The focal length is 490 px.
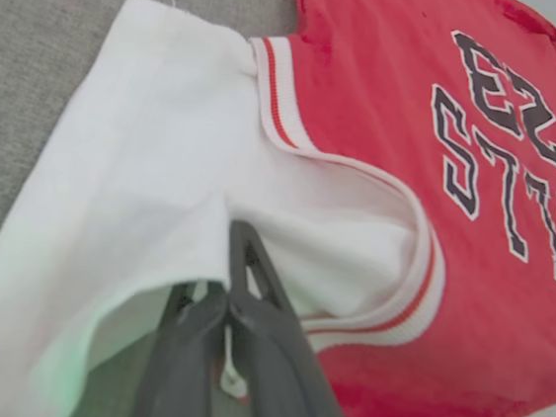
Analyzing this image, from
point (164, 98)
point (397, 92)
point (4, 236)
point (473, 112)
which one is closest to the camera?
point (4, 236)

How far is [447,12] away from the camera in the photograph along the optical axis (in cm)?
29.9

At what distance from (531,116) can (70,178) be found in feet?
0.903

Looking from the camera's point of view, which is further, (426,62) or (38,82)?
(426,62)

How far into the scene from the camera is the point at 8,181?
115mm

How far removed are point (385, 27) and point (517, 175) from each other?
0.102 meters

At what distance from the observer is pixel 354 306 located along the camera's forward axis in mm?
114

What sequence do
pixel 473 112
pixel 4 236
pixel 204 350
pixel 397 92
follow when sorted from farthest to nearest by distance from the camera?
pixel 473 112, pixel 397 92, pixel 4 236, pixel 204 350

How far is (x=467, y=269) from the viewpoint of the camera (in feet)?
0.626

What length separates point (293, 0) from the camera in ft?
0.704

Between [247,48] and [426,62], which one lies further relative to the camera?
[426,62]

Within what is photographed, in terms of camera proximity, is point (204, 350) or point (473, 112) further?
point (473, 112)

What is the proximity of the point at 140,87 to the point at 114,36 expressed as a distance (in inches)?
0.84

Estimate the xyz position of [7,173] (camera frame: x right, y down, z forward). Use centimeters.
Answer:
(-6.8, -0.8, 11.6)

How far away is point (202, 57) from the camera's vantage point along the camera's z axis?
0.152 m

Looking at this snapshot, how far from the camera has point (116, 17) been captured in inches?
5.91

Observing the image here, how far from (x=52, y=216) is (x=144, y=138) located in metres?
0.033

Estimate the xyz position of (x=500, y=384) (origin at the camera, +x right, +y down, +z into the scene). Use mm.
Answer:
(72, 57, 172)

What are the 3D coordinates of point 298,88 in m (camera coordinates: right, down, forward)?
(0.007, -0.042, 0.171)

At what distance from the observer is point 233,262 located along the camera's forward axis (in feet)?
0.292

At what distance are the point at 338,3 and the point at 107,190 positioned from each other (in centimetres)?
13.4

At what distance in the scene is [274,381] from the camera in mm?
69

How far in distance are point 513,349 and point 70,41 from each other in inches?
6.99
